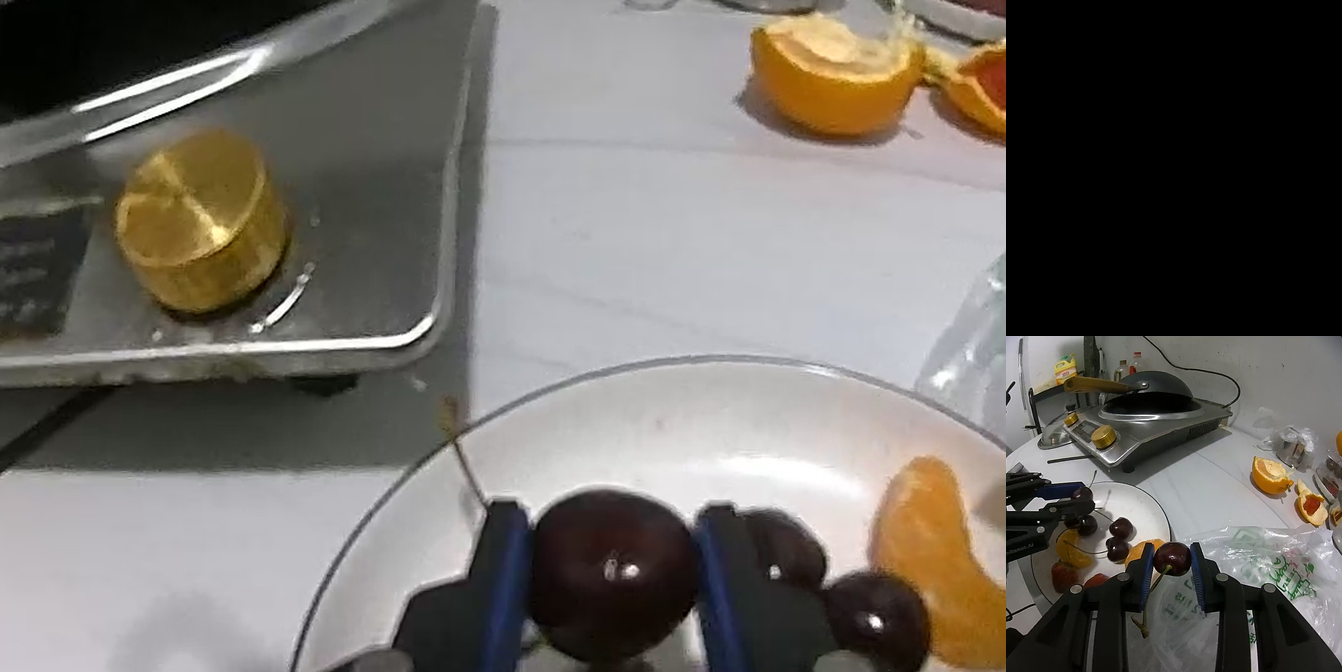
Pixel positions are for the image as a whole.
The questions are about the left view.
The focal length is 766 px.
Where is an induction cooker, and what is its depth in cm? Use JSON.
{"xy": [176, 231], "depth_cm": 14.5}
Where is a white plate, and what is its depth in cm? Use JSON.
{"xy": [737, 430], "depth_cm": 19.5}
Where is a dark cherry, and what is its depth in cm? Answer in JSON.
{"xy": [614, 571], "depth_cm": 10.9}
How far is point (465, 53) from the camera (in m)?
0.241
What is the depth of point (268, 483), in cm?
20.6
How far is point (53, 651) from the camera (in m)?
0.157
